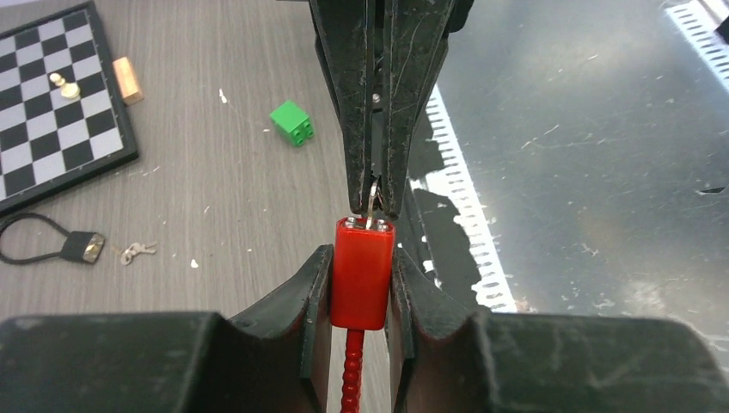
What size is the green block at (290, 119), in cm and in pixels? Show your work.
Actual size ≈ 4.9 cm
Opposite edges: (280, 106), (306, 139)
Size in the image = sqrt((306 - 280)^2 + (139 - 106)^2) = 42 px
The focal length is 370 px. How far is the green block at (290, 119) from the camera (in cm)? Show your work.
Depth = focal length * actual size / size in the image = 370 * 4.9 / 42 = 43.2 cm
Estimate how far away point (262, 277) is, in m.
0.397
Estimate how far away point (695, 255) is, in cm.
37.2
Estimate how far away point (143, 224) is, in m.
0.432
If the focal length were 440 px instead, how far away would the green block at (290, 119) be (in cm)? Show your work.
Depth = focal length * actual size / size in the image = 440 * 4.9 / 42 = 51.3 cm
